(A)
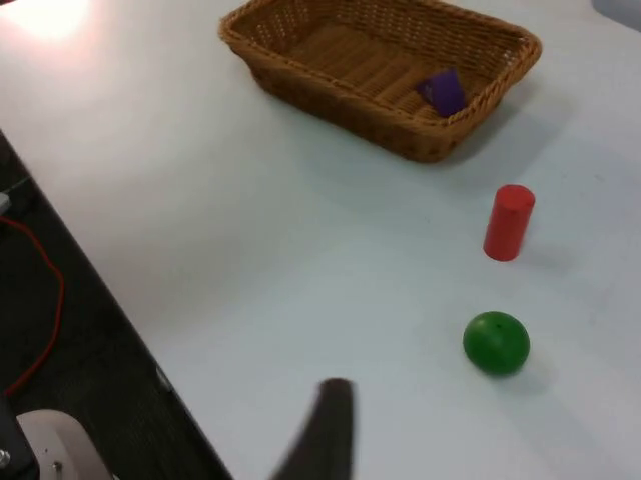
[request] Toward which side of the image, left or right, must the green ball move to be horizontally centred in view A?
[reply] Left.
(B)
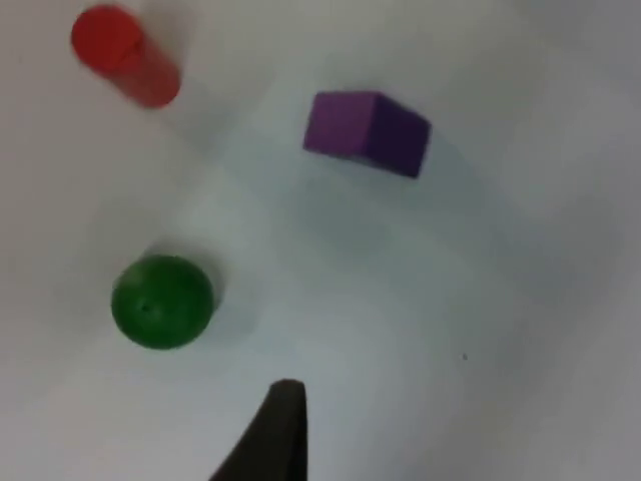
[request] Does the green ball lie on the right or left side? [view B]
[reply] Left.
